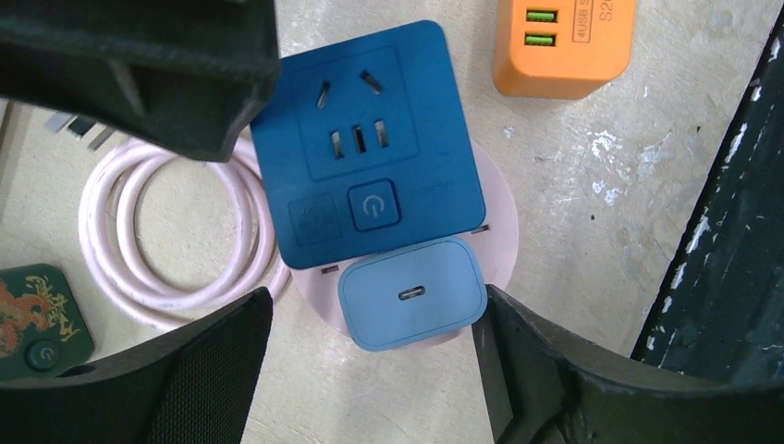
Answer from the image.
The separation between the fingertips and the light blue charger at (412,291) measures 3.7 cm.
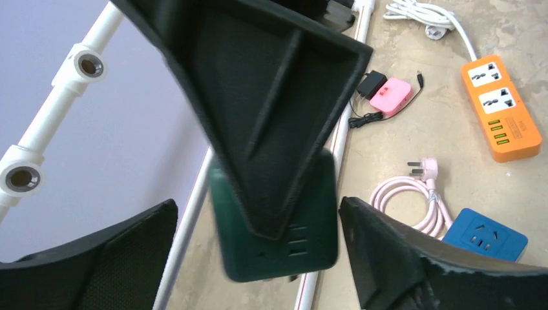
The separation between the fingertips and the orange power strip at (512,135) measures 37.2 cm.
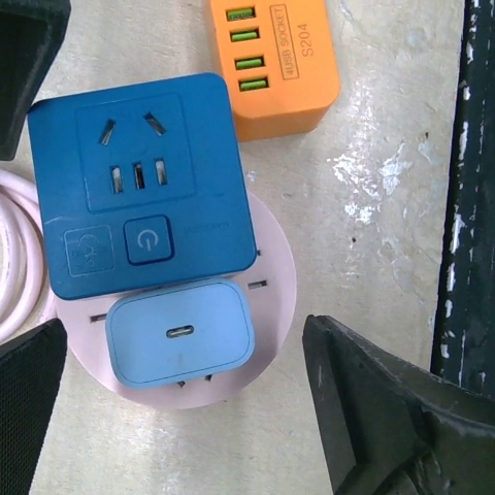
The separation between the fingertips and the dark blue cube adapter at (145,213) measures 4.4 cm.
